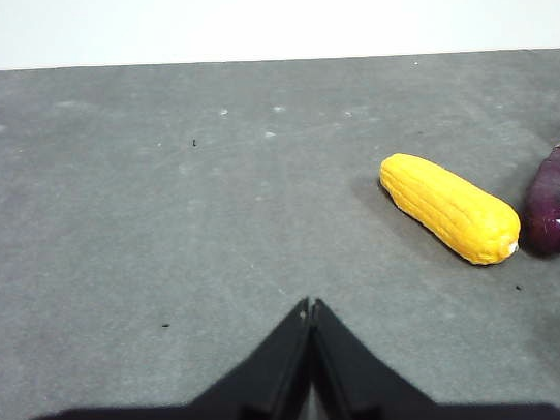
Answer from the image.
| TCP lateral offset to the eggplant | right 16.9cm |
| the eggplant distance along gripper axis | 19.5cm |
